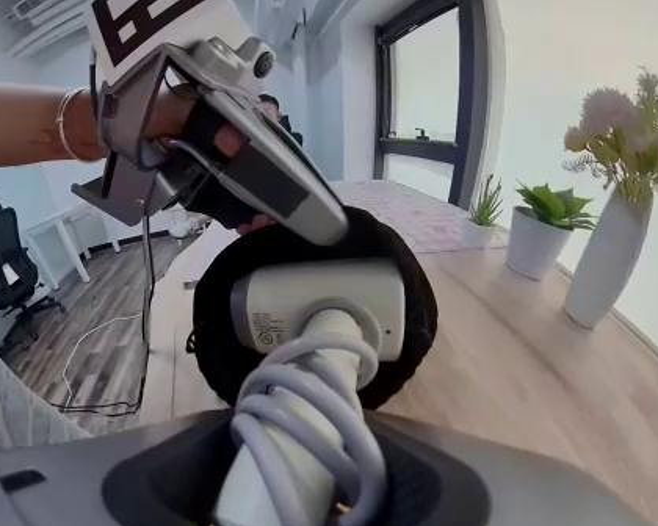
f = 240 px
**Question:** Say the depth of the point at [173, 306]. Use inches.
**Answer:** 11.2

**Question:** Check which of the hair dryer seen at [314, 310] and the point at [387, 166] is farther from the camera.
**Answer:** point at [387, 166]

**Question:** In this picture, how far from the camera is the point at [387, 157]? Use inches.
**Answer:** 72.5

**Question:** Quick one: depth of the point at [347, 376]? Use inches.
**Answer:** 3.4

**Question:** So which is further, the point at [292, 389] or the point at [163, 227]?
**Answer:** point at [163, 227]

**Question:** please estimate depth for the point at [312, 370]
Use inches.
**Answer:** 3.2

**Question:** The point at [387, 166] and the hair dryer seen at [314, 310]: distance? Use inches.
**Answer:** 77.9

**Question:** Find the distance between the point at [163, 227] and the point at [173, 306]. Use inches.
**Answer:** 121.9

